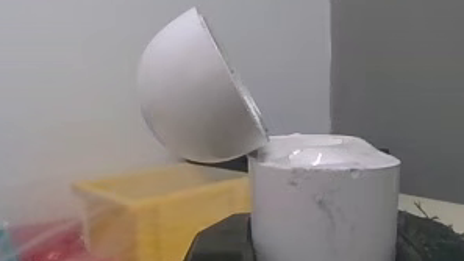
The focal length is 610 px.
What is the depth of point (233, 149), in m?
0.09
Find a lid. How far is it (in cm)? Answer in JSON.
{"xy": [197, 108], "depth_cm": 8.3}
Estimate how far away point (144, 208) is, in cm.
53.6
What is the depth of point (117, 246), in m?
0.54
